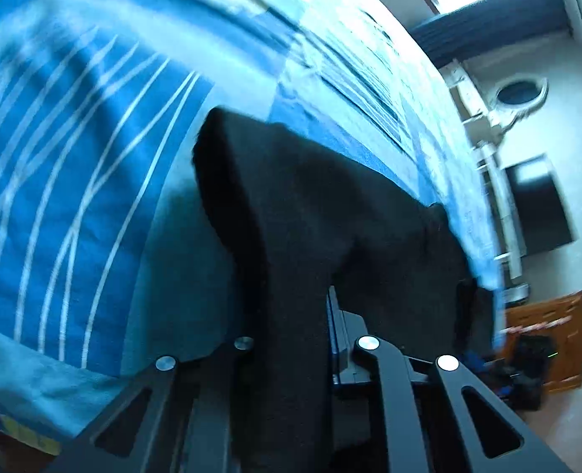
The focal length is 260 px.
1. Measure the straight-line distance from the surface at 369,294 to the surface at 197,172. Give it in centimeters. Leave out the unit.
13.6
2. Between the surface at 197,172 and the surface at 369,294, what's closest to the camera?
surface at 197,172
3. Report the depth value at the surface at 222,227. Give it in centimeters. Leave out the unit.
11.4
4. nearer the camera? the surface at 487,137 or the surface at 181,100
surface at 181,100
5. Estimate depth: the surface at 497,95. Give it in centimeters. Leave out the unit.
189.2
